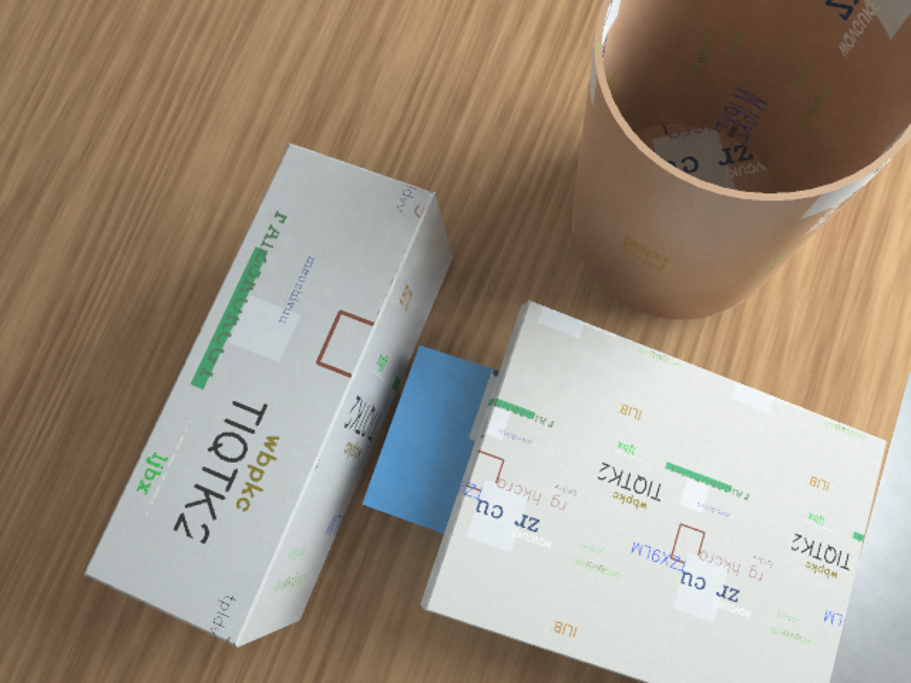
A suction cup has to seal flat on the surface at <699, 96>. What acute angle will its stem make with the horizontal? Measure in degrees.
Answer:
1
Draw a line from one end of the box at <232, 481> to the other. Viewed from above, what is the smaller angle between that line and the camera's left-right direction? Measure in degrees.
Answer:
68
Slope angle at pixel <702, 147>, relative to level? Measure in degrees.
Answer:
0
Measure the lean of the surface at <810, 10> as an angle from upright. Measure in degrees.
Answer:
0
